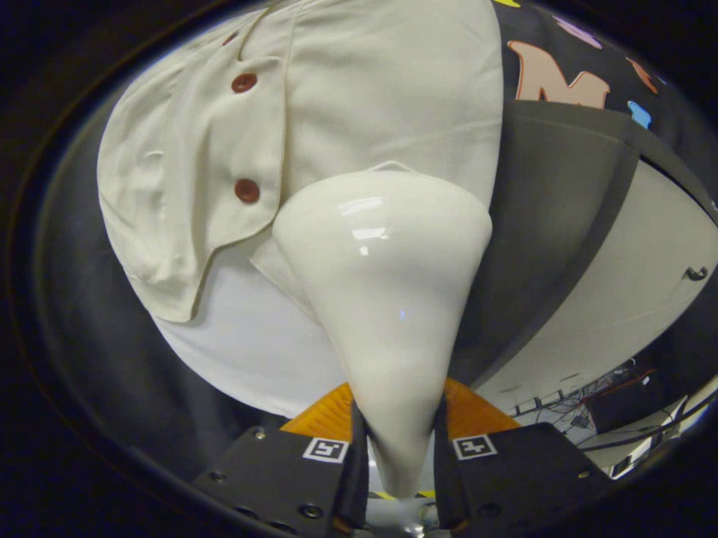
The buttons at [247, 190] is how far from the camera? About 11.1 cm from the camera.
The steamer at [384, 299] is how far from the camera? About 9.9 cm from the camera.
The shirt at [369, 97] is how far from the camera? About 7.5 cm from the camera.
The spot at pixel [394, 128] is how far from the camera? About 8.4 cm from the camera.
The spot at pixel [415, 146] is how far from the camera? About 9.3 cm from the camera.
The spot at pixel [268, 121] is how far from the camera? About 8.6 cm from the camera.
